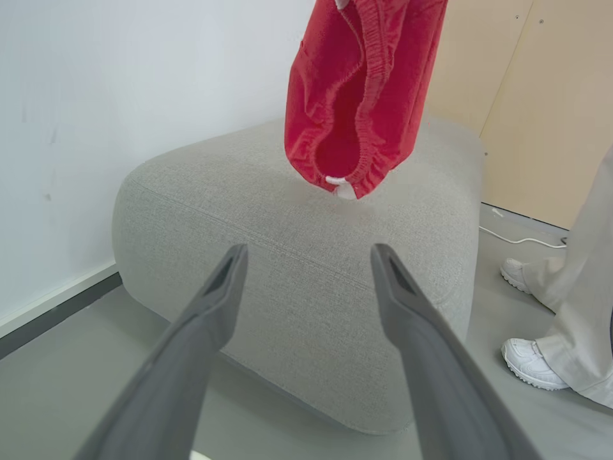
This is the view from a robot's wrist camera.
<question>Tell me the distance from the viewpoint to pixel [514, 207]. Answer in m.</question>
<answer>The camera is 1.450 m from pixel [514, 207].</answer>
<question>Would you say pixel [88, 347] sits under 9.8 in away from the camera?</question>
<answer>Nope.</answer>
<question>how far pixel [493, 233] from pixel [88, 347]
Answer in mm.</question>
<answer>Close to 1326 mm.</answer>
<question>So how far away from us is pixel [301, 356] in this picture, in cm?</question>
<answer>Its depth is about 39.4 cm.</answer>
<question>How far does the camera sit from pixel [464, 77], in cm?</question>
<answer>135.3 cm or so.</answer>
